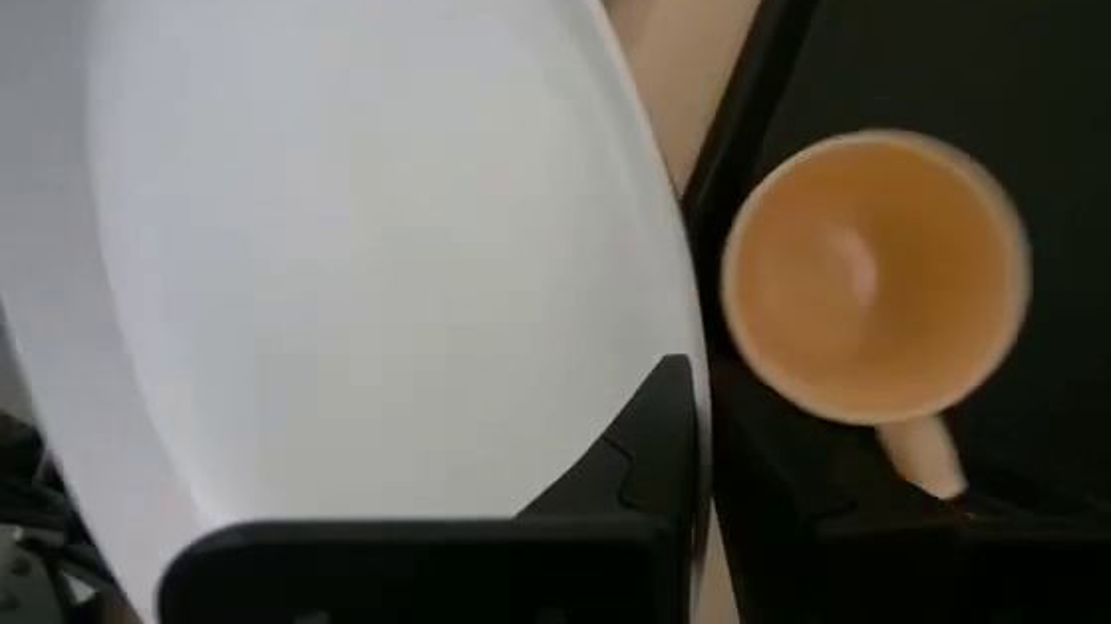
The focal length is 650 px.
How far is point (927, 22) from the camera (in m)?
0.272
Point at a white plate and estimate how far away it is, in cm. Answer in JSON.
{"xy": [346, 279], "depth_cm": 14.1}
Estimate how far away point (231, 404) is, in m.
0.156
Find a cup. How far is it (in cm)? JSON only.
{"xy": [877, 275], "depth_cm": 24.5}
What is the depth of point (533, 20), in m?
0.114
